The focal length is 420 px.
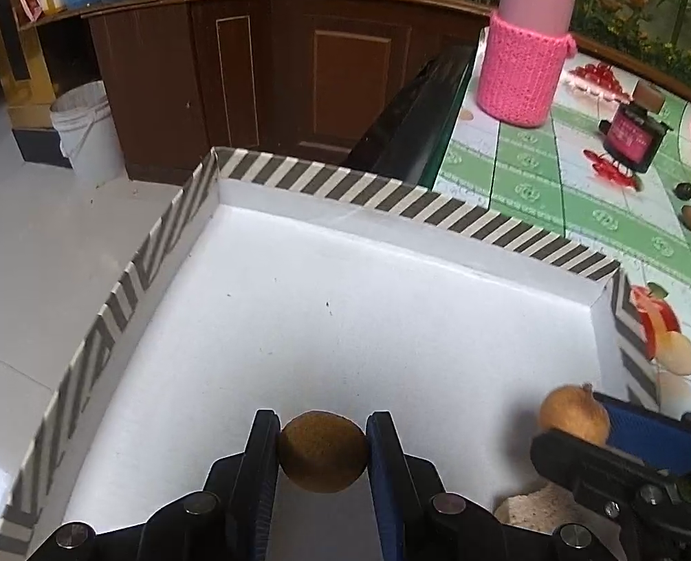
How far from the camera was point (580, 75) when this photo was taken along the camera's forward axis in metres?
0.443

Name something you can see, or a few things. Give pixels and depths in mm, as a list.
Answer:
- striped-rim tray [395,199]: 203 mm
- brown round fruit [323,450]: 103 mm

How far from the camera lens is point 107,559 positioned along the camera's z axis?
5.9cm

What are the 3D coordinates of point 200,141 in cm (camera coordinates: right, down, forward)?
(-48.2, -48.2, 132.8)

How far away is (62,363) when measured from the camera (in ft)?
3.188

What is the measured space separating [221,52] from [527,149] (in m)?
1.115

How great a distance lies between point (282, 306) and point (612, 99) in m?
0.523

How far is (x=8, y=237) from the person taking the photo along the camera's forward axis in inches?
50.78

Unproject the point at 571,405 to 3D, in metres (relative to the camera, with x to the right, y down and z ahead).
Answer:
(0.077, 0.040, 0.125)

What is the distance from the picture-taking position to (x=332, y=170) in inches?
7.81

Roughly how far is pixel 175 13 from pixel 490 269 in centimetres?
122.7

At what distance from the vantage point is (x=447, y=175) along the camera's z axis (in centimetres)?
29.2

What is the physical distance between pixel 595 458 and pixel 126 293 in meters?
0.169

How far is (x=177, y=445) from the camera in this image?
0.453ft

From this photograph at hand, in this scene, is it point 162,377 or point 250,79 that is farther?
point 250,79

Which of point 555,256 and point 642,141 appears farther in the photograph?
point 642,141

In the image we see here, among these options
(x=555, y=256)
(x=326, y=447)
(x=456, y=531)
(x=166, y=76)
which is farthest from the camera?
(x=166, y=76)

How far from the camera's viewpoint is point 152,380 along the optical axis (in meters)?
0.152
